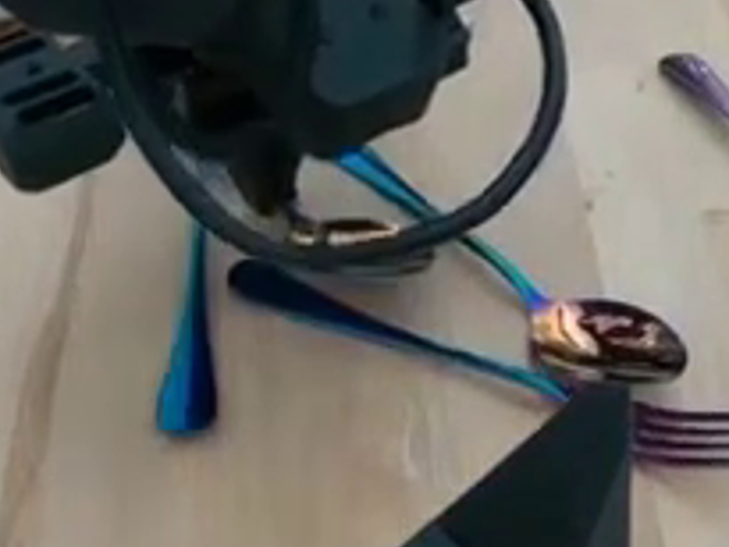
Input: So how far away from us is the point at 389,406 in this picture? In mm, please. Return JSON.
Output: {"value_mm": 395}
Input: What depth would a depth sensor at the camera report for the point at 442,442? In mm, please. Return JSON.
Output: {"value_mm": 384}
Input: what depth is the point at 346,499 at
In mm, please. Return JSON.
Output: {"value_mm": 372}
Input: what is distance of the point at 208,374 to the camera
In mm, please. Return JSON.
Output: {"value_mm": 408}
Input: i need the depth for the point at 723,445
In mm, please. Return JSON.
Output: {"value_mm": 372}
